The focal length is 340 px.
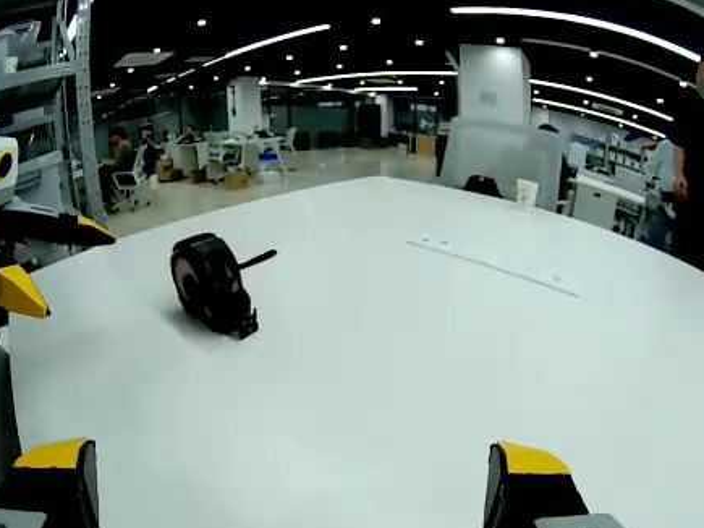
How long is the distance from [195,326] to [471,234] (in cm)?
51.4

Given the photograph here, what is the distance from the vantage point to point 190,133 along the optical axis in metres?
4.945

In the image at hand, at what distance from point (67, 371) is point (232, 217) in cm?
49.2

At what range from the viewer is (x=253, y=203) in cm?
78.8

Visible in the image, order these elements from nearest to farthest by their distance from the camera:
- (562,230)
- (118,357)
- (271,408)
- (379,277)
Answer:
(271,408)
(118,357)
(379,277)
(562,230)

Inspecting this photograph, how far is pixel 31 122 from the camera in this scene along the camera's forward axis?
1189 millimetres

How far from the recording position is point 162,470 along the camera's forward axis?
0.530ft

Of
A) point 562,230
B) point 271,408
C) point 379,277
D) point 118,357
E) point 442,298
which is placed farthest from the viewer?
point 562,230

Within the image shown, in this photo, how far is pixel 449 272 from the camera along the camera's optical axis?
18.26 inches

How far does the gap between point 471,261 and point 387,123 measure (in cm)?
585.8

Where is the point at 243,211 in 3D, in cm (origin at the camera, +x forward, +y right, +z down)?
(72.7, -23.8, -11.9)

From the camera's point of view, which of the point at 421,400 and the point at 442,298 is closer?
the point at 421,400

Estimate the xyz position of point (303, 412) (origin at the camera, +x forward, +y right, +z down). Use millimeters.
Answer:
(227, -32, 106)

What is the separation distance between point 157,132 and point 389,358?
20.536 ft

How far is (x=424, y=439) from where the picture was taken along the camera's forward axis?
8.24 inches

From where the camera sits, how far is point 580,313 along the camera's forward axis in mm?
373

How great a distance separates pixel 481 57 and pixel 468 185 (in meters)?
4.686

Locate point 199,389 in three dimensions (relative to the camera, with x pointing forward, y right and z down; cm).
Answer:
(23.5, -11.6, 9.8)

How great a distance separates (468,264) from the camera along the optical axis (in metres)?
0.494

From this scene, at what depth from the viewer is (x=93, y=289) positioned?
1.226 ft

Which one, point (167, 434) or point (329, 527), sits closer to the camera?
point (329, 527)

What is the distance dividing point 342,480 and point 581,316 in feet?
1.188
